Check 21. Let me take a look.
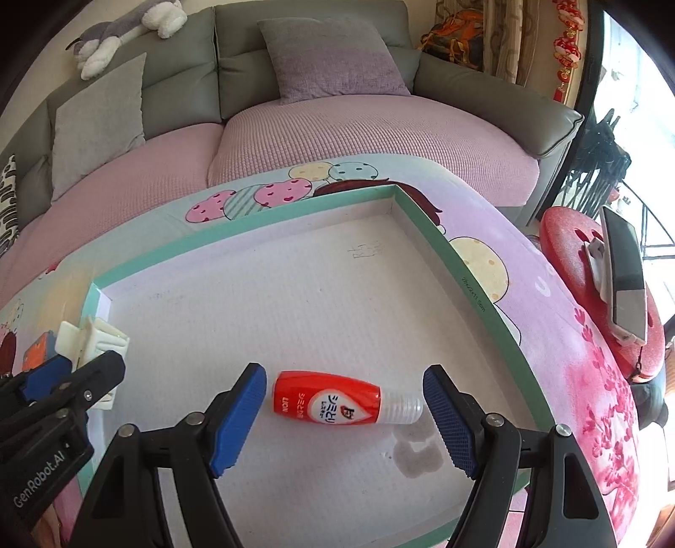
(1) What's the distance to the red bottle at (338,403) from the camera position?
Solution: Roughly 4.6 inches
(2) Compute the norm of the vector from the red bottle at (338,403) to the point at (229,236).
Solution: Roughly 5.9 inches
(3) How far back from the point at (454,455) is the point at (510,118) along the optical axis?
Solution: Roughly 15.9 inches
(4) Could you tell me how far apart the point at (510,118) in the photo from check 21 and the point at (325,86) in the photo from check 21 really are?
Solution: Roughly 20.6 inches
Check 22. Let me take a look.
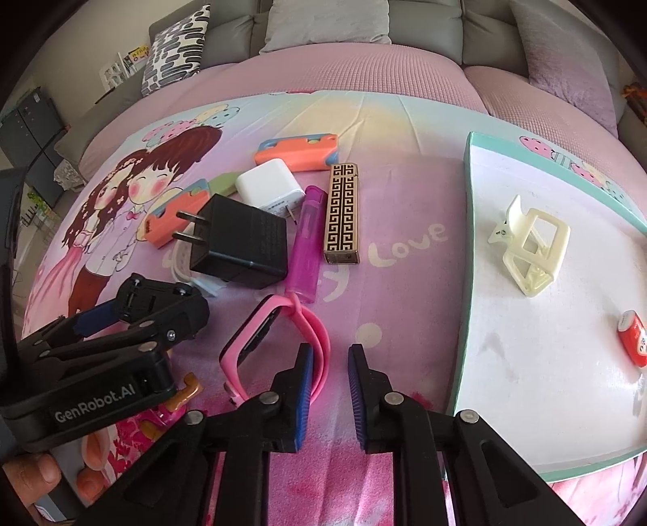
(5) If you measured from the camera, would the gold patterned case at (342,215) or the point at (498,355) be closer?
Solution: The point at (498,355)
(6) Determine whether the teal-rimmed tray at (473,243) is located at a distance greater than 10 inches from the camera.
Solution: No
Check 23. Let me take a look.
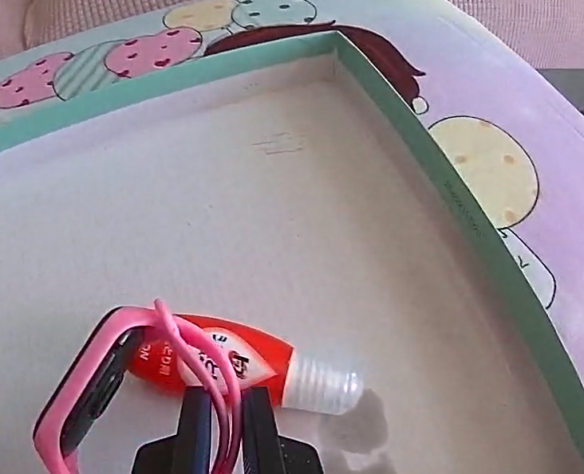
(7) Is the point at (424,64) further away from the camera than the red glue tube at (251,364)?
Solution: Yes
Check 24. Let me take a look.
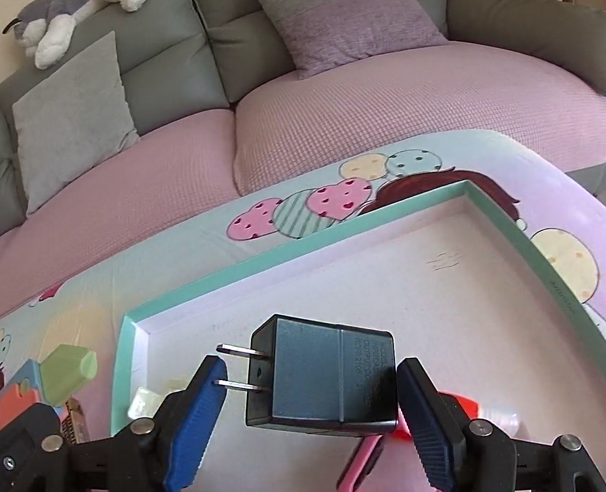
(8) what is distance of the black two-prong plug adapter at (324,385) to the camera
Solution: Roughly 3.8 inches
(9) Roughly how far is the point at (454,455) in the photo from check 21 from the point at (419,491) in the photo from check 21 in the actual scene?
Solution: Roughly 2.4 inches
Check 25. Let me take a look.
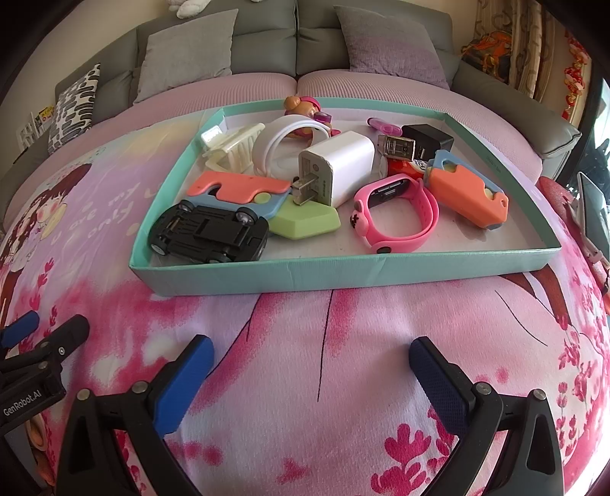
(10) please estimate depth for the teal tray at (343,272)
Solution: Roughly 4.2 inches
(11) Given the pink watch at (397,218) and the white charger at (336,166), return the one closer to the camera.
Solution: The white charger
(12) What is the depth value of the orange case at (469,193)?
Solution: Roughly 4.9 inches
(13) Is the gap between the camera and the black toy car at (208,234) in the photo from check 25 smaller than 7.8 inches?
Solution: Yes
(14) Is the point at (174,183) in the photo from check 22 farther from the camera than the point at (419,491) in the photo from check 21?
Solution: Yes
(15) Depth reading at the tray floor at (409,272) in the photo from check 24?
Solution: Roughly 8.6 inches
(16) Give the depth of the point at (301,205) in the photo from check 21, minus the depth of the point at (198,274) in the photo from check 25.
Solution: 3.5 inches
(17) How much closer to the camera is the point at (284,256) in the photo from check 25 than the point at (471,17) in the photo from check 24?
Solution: 22.1 inches
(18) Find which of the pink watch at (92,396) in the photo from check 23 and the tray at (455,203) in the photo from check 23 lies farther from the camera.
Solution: The tray
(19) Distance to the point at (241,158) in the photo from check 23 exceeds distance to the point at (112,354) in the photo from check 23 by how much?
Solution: Roughly 4.2 inches
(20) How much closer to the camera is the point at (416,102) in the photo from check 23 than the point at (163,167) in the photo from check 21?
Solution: 4.7 inches
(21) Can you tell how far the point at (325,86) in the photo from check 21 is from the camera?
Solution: Roughly 21.1 inches
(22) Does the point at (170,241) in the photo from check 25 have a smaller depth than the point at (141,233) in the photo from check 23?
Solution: Yes
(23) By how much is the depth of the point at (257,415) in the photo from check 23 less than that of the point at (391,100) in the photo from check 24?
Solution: 13.9 inches
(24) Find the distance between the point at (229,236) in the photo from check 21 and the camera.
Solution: Roughly 7.4 inches
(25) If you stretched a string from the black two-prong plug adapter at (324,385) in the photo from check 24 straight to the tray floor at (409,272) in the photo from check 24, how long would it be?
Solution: Roughly 5.5 inches
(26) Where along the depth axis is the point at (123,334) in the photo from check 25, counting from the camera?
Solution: Roughly 4.1 inches
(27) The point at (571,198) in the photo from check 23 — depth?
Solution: Roughly 8.2 inches
